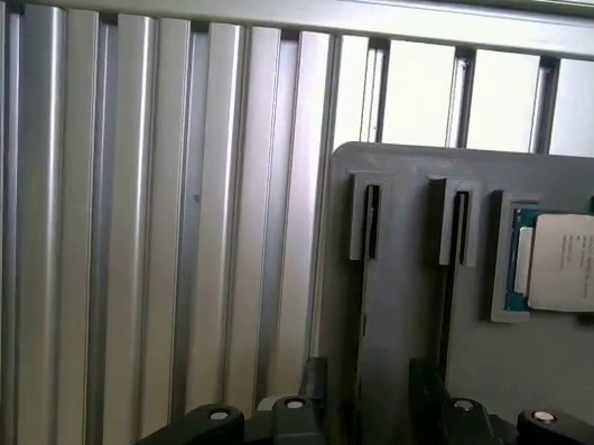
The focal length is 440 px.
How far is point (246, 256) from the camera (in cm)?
20.7
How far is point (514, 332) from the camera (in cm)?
20.4
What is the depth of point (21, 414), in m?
0.208
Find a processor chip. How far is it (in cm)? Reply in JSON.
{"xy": [574, 256], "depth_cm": 18.8}
